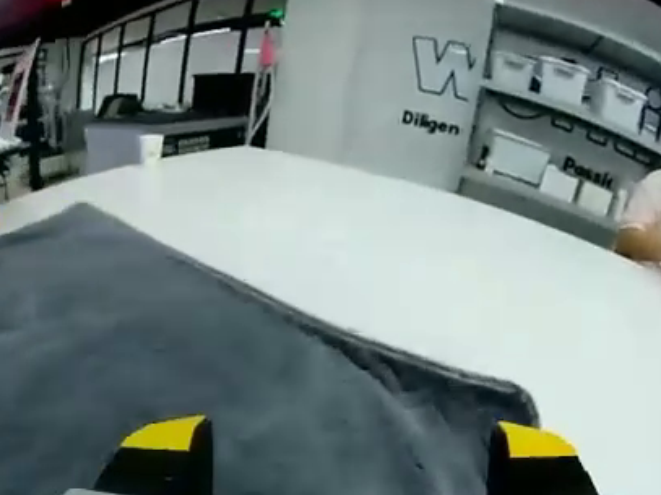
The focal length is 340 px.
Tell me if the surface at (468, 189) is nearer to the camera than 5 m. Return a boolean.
true
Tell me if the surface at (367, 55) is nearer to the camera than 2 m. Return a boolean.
false
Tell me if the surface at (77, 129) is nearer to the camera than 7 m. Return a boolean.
true
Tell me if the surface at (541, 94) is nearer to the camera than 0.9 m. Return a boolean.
false
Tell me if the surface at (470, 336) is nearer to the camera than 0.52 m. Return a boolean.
true
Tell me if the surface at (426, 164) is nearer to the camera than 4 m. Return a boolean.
true
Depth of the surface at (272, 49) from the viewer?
The surface at (272, 49) has a depth from the camera of 2.50 m.
